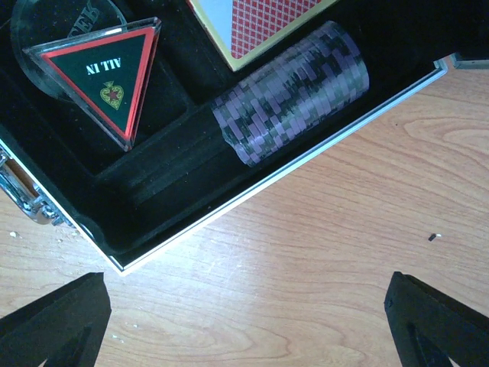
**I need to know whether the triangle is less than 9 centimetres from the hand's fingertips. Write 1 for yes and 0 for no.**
0

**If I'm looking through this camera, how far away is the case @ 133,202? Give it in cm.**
19.2 centimetres

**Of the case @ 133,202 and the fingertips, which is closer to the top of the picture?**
the case @ 133,202

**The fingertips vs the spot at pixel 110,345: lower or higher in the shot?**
higher

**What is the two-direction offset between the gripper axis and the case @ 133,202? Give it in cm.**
7.4 centimetres left and 2.2 centimetres down

